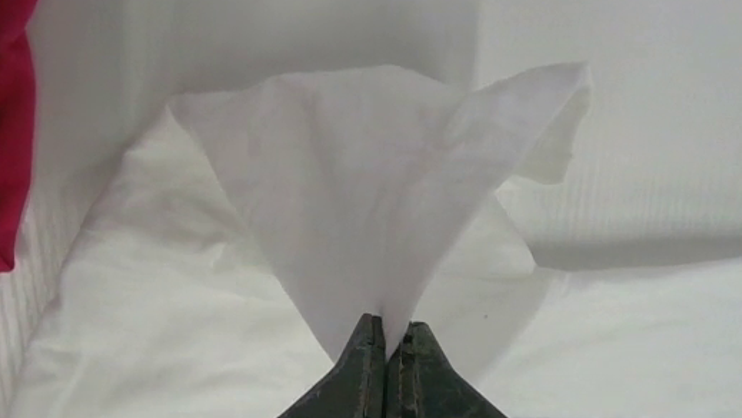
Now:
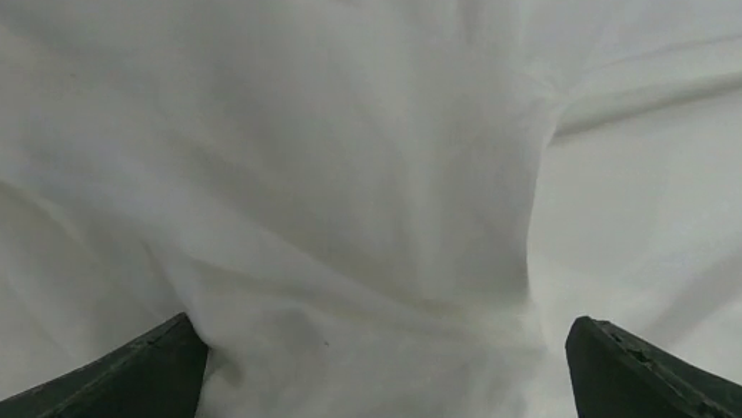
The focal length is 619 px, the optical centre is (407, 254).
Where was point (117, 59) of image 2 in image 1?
out of view
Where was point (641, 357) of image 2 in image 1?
on the gripper
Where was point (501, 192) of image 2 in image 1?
out of view
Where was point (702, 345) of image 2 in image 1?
out of view
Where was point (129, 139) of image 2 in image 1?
out of view
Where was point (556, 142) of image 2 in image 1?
out of view
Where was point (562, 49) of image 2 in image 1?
out of view
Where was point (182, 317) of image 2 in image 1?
on the gripper
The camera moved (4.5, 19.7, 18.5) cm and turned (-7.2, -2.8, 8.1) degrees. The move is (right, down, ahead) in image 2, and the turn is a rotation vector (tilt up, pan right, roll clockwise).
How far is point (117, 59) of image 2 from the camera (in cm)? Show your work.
Match in image 1: out of view, so can't triangulate
Estimated depth ≈ 13.9 cm
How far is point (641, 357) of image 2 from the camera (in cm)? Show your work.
Match in image 1: it moves with the camera, so can't triangulate
Estimated depth ≈ 11.2 cm
